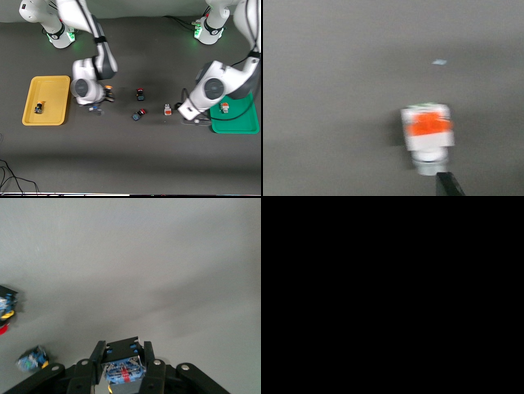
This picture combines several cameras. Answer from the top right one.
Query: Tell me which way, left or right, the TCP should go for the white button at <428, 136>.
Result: Right.
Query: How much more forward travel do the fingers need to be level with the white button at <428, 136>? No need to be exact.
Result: ~5 inches.
